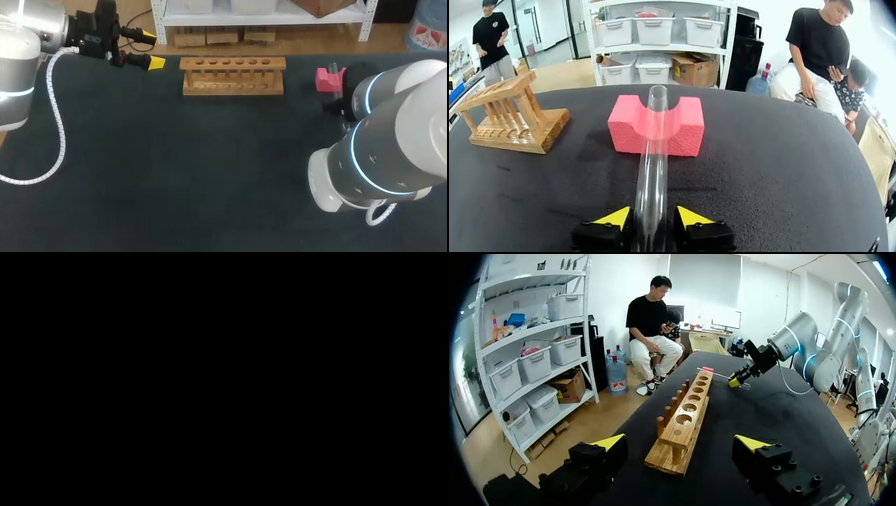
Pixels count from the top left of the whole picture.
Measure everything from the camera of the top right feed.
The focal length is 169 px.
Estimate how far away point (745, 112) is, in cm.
21.1
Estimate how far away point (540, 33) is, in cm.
276.2
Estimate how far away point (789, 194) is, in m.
0.122
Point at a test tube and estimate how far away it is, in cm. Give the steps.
Pixel: (650, 202)
Endpoints: (634, 205), (666, 207)
Size in pixels = √((666 - 634)² + (207 - 205)²) = 32 px
Physical size ≈ 2.1 cm
Depth = focal length · physical size / size in pixels = 169 · 2.1 / 32 = 11.1 cm
